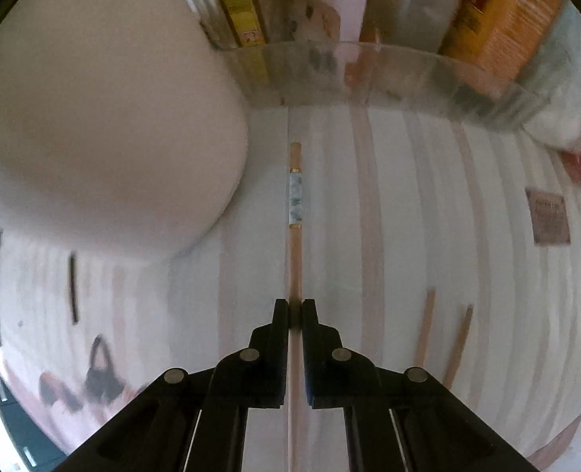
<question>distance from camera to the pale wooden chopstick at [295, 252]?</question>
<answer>0.125 meters.</answer>
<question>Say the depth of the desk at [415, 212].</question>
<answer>0.142 meters.</answer>
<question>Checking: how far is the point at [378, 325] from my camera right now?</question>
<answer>0.132 meters.</answer>
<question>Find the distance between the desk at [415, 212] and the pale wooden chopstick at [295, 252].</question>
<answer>0.083 meters.</answer>
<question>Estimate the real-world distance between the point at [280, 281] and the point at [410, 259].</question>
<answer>0.081 meters.</answer>
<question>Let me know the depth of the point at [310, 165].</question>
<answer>0.155 meters.</answer>
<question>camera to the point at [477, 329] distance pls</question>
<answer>0.122 meters.</answer>
